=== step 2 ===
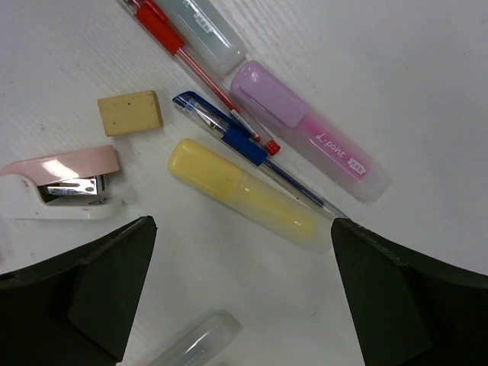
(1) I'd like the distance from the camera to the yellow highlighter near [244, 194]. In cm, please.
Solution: 18.1 centimeters
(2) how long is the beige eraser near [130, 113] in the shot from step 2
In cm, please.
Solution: 3.3 centimeters
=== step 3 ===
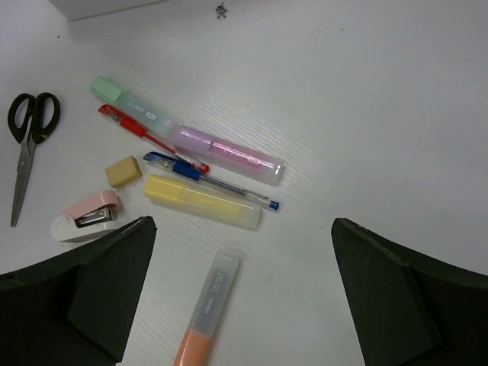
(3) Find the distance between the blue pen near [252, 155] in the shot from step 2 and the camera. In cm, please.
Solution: 18.5 centimeters
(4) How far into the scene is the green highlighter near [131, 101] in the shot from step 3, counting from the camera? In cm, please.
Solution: 32.4 centimeters
